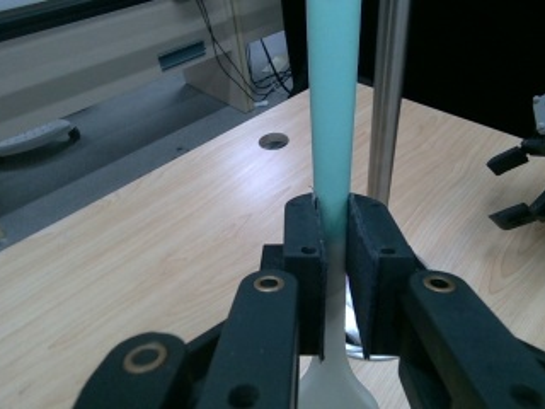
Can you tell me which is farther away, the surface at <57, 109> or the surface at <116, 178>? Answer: surface at <116, 178>
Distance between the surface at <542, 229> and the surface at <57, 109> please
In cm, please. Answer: 140.1
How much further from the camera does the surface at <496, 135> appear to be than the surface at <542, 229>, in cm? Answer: 14.0
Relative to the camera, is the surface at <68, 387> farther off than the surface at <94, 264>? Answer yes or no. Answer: no
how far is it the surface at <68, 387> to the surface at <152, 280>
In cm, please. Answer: 12.2
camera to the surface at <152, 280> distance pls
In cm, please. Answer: 41.7
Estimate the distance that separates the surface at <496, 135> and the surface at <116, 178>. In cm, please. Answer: 138.3
